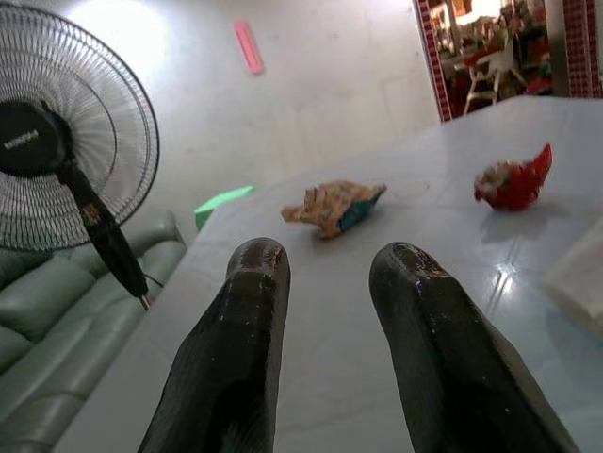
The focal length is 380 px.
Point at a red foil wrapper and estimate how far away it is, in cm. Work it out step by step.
Position in the image: (510, 186)
Endpoints: (508, 161), (526, 207)
Span in pixels = √((526 - 508)² + (207 - 161)²) = 49 px
Physical span ≈ 5.0 cm
Distance from the camera = focal length · physical span / span in pixels = 380 · 5.0 / 49 = 38.8 cm
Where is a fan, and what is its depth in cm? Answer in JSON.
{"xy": [80, 136], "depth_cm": 76.9}
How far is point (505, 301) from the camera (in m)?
0.28
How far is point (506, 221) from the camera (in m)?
0.38
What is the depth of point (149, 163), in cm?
77.3
